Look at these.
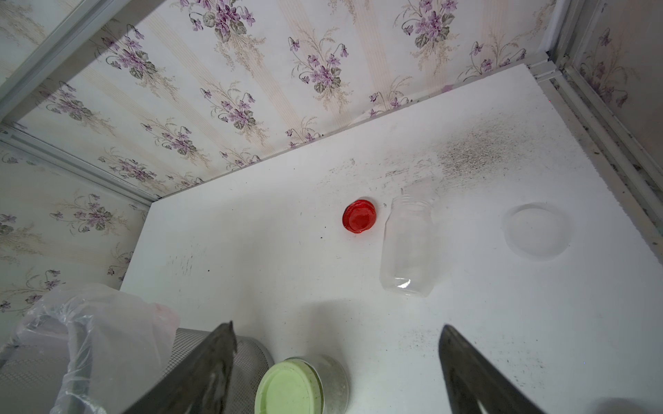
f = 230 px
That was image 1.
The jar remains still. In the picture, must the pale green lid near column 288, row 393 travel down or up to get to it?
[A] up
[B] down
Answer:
A
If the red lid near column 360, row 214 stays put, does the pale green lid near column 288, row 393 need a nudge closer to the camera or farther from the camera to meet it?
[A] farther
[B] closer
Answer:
A
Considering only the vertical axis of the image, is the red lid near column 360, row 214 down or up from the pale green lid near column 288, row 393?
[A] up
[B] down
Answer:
A
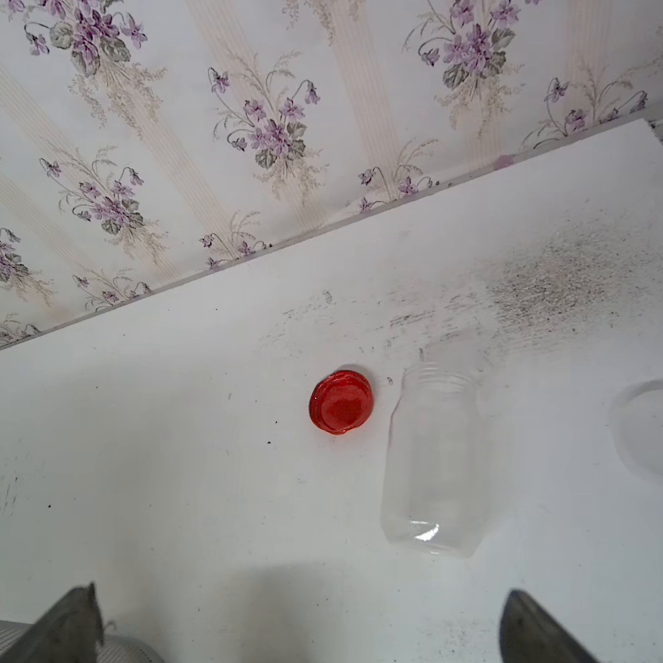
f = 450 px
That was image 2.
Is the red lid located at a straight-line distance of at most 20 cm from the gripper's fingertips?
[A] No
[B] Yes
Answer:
A
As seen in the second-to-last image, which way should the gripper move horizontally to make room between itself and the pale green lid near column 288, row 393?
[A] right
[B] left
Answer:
A
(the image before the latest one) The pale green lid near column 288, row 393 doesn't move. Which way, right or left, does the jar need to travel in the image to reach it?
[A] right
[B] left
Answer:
B
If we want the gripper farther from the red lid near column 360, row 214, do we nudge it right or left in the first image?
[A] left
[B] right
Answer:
A
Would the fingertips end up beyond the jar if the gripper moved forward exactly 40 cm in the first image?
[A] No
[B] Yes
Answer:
B
